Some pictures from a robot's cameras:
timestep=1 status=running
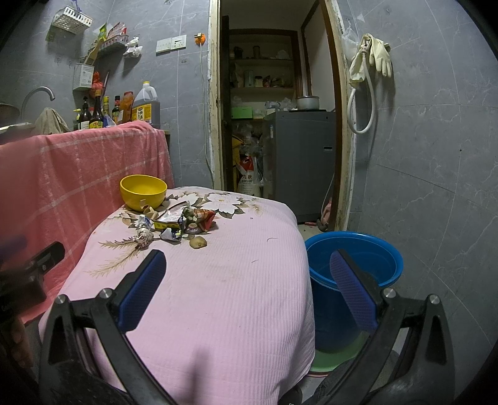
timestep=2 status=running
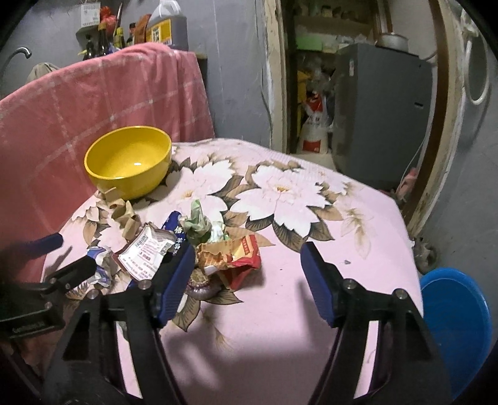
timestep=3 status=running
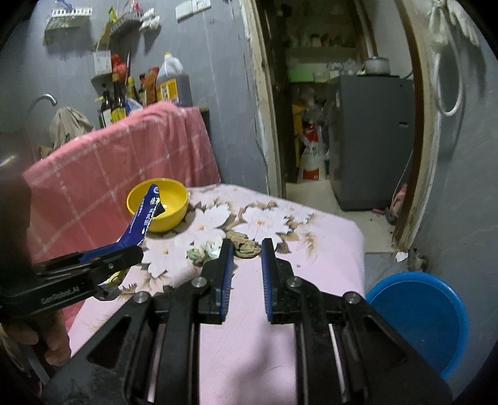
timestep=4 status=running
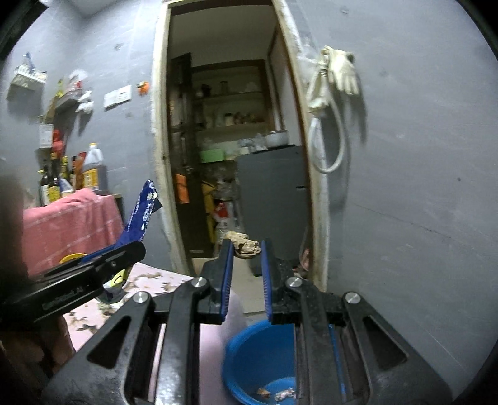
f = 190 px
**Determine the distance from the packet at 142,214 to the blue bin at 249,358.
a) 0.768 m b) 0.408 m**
b)

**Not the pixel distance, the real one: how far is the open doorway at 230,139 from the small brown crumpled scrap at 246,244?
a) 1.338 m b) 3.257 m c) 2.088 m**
c)

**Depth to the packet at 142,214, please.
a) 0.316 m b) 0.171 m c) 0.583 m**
b)

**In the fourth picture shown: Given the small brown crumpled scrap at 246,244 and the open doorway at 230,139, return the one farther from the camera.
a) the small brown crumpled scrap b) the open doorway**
b)

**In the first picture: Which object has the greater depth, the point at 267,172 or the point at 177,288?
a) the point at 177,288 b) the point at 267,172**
b)

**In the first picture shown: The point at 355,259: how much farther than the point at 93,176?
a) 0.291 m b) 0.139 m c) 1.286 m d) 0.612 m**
b)

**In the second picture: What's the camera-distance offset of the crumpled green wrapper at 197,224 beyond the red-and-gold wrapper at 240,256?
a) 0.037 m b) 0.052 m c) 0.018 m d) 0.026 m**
a)

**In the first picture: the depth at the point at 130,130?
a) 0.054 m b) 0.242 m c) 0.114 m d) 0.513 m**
d)

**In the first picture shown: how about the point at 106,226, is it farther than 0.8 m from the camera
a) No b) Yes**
a)

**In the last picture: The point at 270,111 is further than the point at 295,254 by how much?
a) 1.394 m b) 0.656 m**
b)

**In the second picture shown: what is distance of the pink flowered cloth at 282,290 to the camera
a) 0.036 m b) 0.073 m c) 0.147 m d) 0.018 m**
c)

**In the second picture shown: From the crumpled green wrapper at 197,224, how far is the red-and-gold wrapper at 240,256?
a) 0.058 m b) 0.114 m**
a)

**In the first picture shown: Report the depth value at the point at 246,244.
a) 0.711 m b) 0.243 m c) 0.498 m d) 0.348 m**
d)

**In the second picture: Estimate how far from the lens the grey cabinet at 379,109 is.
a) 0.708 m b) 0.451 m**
a)

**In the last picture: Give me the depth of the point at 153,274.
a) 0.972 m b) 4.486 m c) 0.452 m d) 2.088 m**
c)

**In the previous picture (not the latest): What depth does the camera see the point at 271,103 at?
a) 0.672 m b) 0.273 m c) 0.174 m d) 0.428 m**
a)

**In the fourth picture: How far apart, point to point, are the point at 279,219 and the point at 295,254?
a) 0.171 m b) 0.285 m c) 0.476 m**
b)

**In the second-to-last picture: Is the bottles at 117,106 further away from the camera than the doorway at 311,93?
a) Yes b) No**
b)

